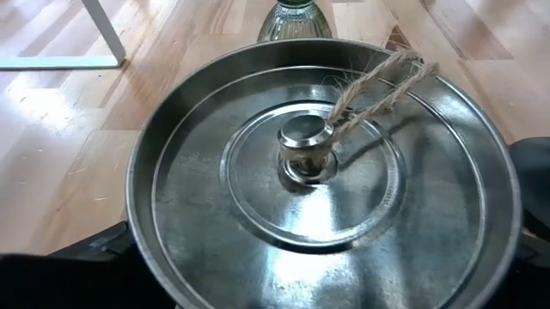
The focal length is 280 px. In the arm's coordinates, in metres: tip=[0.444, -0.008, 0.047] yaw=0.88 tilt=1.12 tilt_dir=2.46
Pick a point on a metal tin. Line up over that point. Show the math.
Metal tin: pixel (318, 172)
Spot straight below the gripper: (302, 205)
Offset right in the picture ≈ 0.004 m
Offset up in the picture ≈ -0.002 m
Picture right, in the arm's axes = (cos(yaw), sin(yaw)) = (cos(0.88), sin(0.88)) = (0.637, 0.771)
Picture up, in the arm's axes = (-sin(yaw), cos(yaw)) = (-0.771, 0.637)
Move = offset right × picture right + offset up × picture up = 0.004 × (0.637, 0.771) + (-0.002) × (-0.771, 0.637) = (0.004, 0.002) m
New position = tip + move = (0.444, -0.008) + (0.004, 0.002) = (0.448, -0.006) m
Length of the move = √(0.004² + 0.002²) = 0.004 m
Lined up before moving (within 0.02 m)? 0.004 < 0.02, so yes
